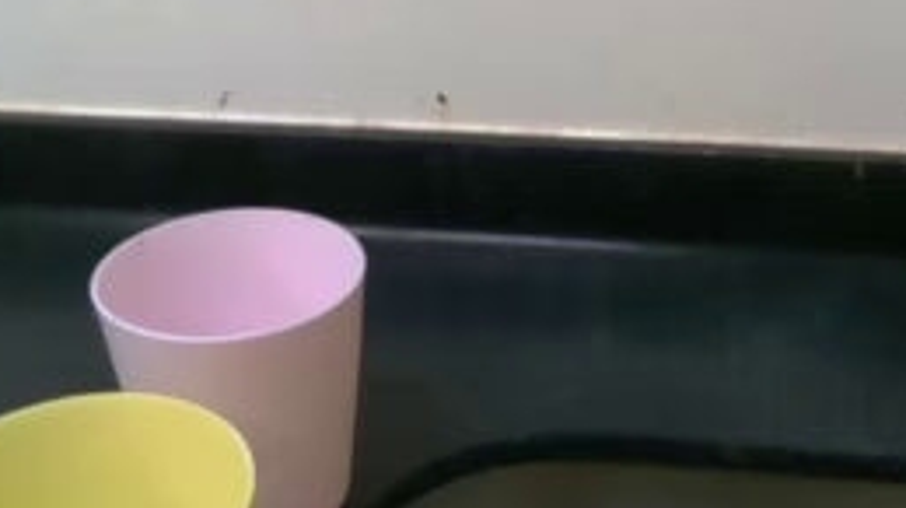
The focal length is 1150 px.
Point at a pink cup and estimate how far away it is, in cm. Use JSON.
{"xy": [225, 289], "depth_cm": 35.5}
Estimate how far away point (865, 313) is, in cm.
44.8
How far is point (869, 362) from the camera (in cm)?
41.9
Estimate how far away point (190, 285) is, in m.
0.350
